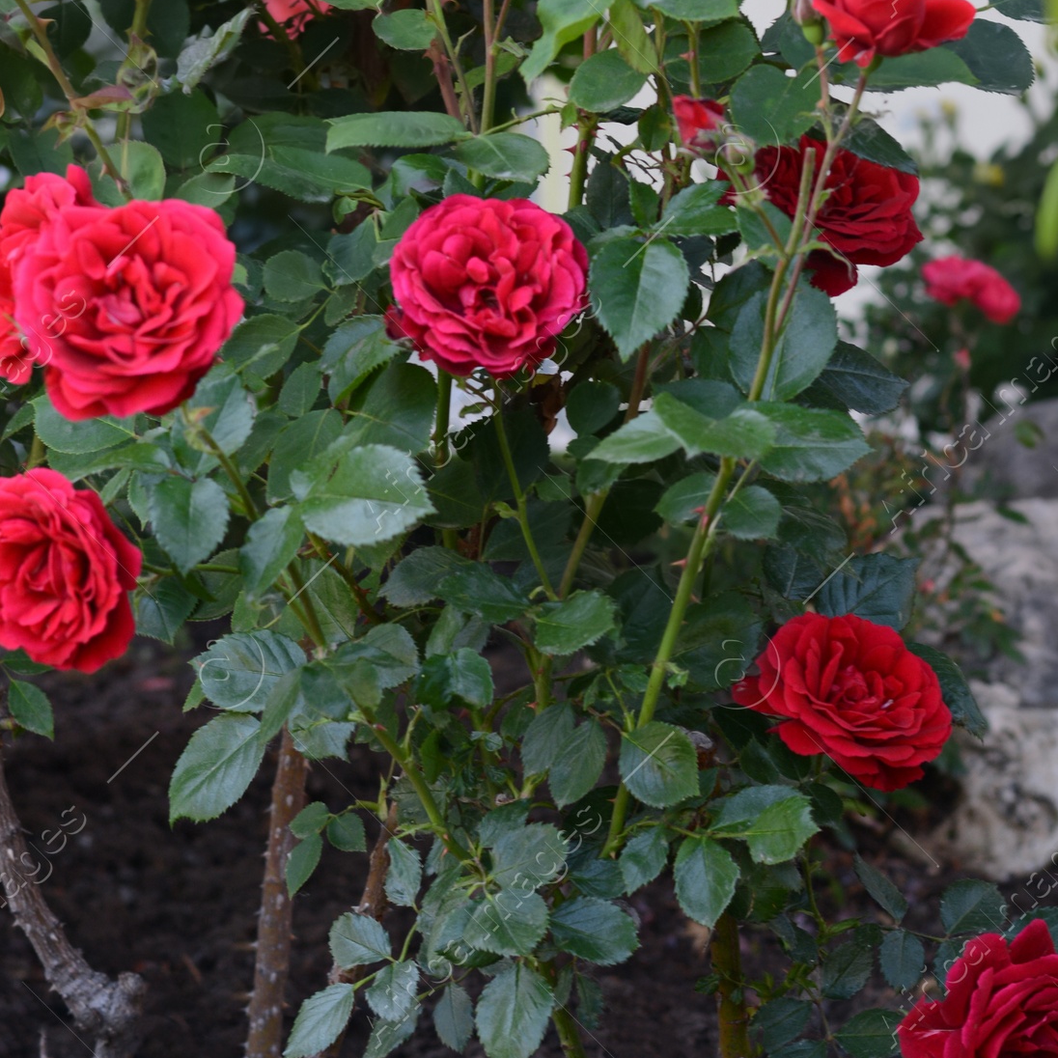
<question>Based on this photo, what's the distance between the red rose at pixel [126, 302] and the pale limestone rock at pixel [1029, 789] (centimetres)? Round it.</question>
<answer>about 84 cm</answer>
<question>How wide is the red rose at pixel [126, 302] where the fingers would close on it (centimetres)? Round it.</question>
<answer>about 7 cm</answer>
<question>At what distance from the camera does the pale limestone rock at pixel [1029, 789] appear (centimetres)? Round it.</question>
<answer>about 154 cm</answer>
